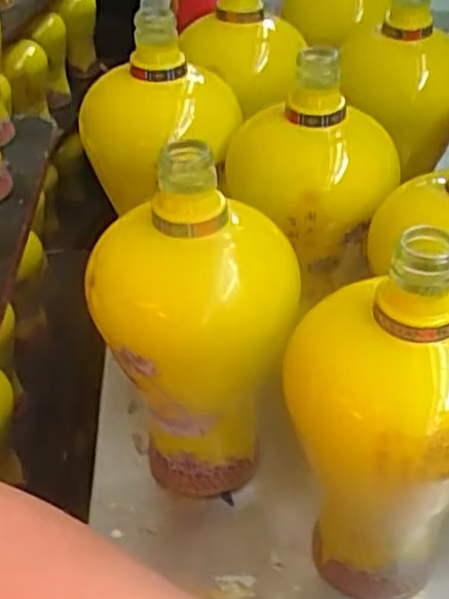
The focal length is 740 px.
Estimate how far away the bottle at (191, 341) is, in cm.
39.5
